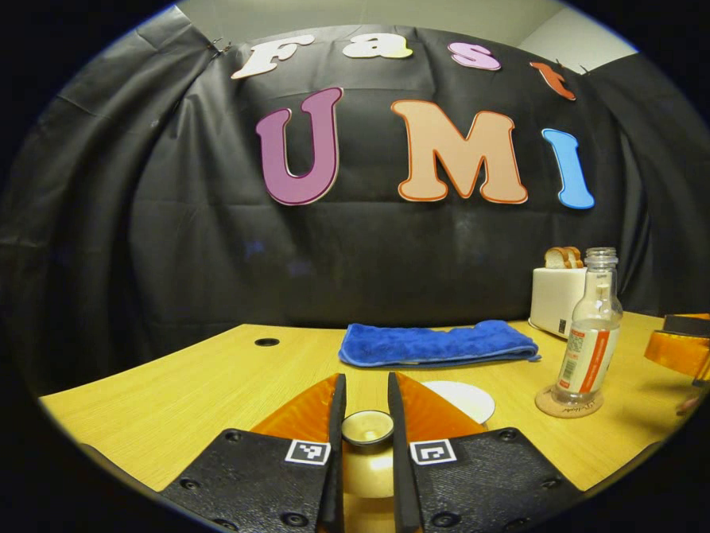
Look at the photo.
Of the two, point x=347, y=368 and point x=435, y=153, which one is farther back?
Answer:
point x=435, y=153
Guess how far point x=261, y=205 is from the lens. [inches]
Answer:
24.6
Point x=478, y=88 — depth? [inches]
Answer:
20.1
